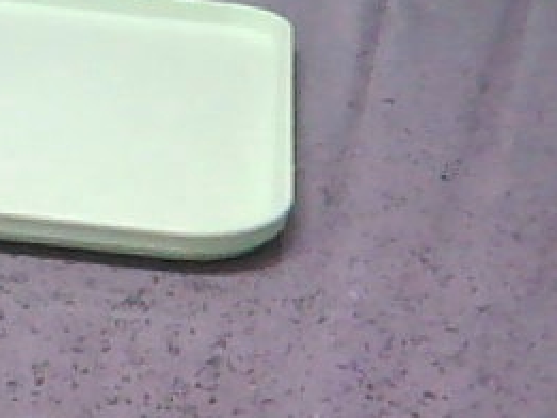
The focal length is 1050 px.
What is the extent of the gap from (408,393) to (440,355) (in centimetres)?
2.4

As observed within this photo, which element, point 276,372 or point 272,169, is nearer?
point 276,372

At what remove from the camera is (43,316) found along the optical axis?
11.30 inches

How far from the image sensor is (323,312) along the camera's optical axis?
309mm

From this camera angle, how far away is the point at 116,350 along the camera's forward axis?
27.6cm

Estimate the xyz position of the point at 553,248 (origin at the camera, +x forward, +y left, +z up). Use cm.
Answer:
(36.7, -9.2, -1.4)

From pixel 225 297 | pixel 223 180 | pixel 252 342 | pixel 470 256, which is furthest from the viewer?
pixel 223 180

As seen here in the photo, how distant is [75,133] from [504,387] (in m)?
0.196

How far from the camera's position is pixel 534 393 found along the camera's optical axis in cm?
28.4

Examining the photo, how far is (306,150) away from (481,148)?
0.076 meters

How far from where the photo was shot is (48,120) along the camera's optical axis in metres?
0.409

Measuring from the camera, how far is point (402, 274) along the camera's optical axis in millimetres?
336

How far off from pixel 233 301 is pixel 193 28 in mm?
270

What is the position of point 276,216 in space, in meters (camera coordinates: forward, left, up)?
(0.328, 0.001, -0.002)

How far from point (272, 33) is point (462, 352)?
0.279 meters

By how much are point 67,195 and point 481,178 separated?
163mm

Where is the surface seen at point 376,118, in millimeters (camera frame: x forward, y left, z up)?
(466, -42, 39)

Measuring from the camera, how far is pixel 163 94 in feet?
1.487

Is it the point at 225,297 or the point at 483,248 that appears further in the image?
the point at 483,248

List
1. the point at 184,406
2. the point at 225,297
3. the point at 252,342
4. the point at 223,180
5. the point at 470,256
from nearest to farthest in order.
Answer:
the point at 184,406
the point at 252,342
the point at 225,297
the point at 470,256
the point at 223,180

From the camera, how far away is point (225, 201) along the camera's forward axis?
36.3cm

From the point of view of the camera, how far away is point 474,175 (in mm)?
419

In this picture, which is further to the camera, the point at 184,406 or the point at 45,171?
the point at 45,171
